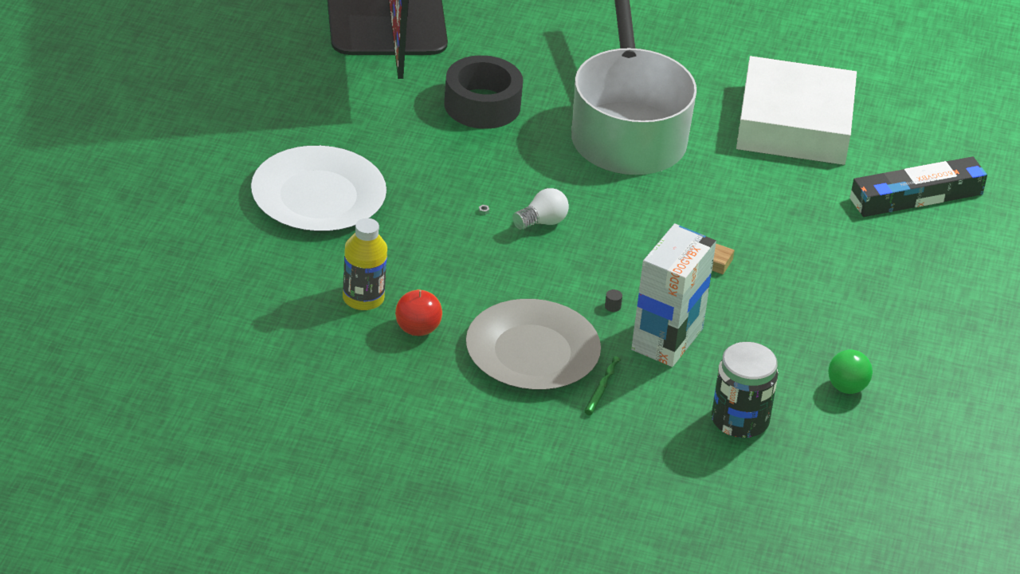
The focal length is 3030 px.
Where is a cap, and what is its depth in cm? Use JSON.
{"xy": [613, 300], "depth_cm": 399.4}
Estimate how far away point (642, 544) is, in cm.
368.5
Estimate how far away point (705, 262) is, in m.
3.89
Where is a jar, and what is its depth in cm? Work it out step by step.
Location: (745, 390)
Opposite edges: (737, 437), (753, 342)
Span in the image = sqrt((753 - 737)^2 + (437 - 342)^2) = 96 px
Actual span: about 12.2 cm
Depth = focal length * actual span / span in the image = 3030 * 12.2 / 96 = 385.1 cm
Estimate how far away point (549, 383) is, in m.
3.87
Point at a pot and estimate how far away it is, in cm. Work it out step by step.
Location: (632, 106)
Opposite edges: (575, 78), (694, 99)
Span in the image = sqrt((694 - 575)^2 + (99 - 78)^2) = 121 px
Actual span: about 17.1 cm
Depth = focal length * actual span / span in the image = 3030 * 17.1 / 121 = 428.2 cm
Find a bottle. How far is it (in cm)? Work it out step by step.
Location: (365, 267)
Opposite edges: (344, 263), (386, 265)
Span in the image = sqrt((386 - 344)^2 + (265 - 263)^2) = 42 px
Actual span: about 5.4 cm
Depth = focal length * actual span / span in the image = 3030 * 5.4 / 42 = 389.6 cm
